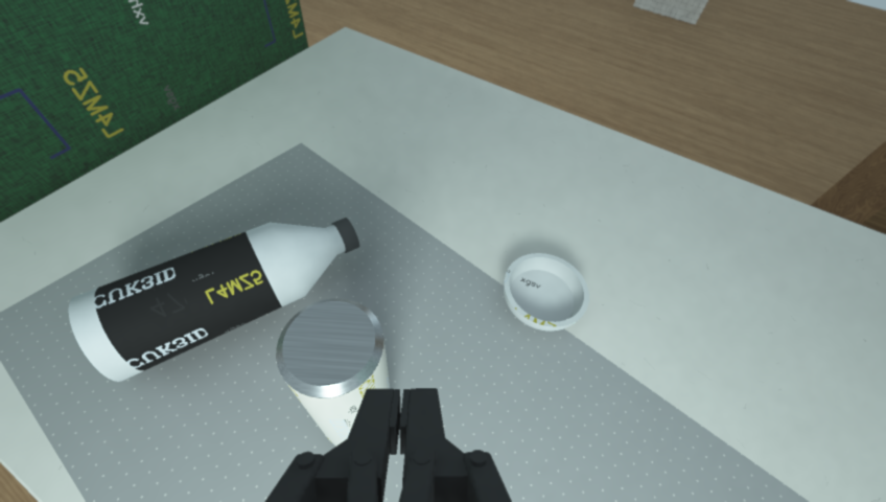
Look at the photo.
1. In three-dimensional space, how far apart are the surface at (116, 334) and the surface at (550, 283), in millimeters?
Around 343mm.
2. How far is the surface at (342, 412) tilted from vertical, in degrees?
Around 0°.
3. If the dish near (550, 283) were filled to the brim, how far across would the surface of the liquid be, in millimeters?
Around 68mm.
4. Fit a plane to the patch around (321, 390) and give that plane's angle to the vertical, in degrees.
Around 48°.
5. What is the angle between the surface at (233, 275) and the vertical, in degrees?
Around 60°.
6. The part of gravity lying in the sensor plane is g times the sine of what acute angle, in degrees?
Around 37°.
